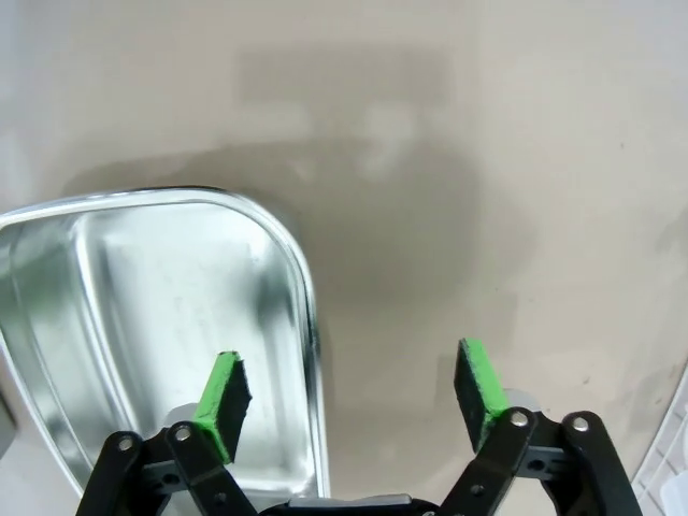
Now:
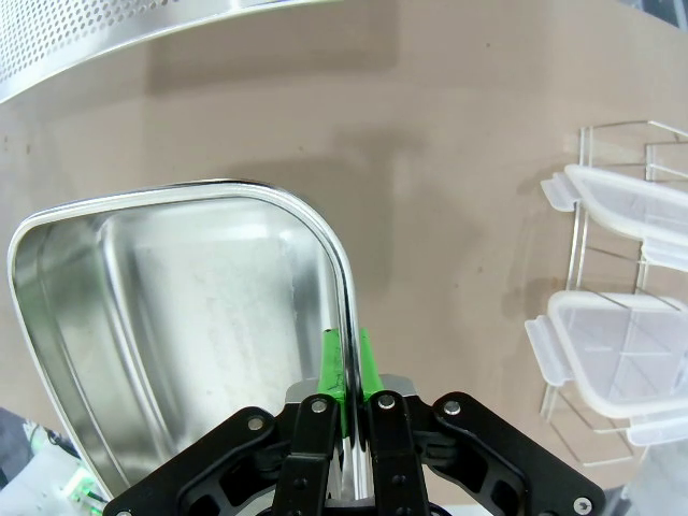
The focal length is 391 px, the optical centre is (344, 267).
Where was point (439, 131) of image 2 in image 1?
[541, 143]
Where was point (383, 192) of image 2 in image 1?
[430, 281]
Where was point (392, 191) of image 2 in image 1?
[450, 277]
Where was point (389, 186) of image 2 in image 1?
[444, 267]
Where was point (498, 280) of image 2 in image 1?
[606, 387]
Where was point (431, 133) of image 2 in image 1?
[527, 148]
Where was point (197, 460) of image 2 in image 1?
on the gripper
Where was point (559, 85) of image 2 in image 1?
out of view
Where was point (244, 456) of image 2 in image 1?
on the gripper
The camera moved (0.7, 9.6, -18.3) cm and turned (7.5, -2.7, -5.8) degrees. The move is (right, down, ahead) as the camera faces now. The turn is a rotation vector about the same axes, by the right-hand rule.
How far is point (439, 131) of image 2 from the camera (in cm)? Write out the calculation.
Match in image 1: (541, 143)
Lens distortion: too large to triangulate
Depth by eye ≈ 32.3 cm
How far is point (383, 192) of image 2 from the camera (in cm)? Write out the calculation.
Match in image 1: (430, 281)
Lens distortion: small
Without the rotation = (430, 281) rotated by (-7.5, 2.7, 5.8) degrees = (446, 343)
Shift in y = 343 - 192 = 151 px
Pixels from centre = 343 - 267 = 76 px
Depth = (focal length * move down - pixels from centre * move ahead) / shift = (391 * 9.6 - 76 * (-18.3)) / 151 = (3753.6 - (-1390.8)) / 151 = 5144.4 / 151 = 34.1 cm
